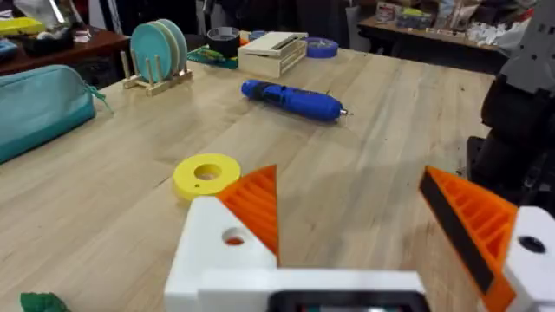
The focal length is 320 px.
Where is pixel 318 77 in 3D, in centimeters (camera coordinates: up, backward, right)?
(19.6, -75.8, 10.5)

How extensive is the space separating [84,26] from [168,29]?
39.28 inches

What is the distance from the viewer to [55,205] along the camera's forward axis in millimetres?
388

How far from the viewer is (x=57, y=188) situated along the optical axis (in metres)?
0.41

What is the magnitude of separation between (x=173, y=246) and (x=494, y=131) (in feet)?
1.36

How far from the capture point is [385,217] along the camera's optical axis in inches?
15.53

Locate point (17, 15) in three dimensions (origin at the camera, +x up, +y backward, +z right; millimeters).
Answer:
(646, -1417, -1154)

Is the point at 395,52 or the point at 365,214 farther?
the point at 395,52

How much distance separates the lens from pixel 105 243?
0.34m

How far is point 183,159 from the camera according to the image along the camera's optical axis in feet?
1.56

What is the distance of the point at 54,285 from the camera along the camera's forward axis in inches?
11.94

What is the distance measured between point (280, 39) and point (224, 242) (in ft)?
2.43

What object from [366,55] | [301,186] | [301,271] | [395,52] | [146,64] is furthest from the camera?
[395,52]

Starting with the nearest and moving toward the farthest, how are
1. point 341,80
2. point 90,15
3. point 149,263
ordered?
point 149,263
point 341,80
point 90,15

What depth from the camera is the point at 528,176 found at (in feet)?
1.30

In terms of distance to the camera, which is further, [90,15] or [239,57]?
[90,15]

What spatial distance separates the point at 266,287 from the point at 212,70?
0.73 metres

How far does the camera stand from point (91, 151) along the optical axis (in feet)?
1.58

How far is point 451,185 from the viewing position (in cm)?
18.1

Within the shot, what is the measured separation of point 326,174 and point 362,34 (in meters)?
1.50

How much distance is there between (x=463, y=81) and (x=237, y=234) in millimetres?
831

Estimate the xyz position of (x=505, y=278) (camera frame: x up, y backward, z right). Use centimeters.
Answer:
(-5.2, -13.6, 9.9)
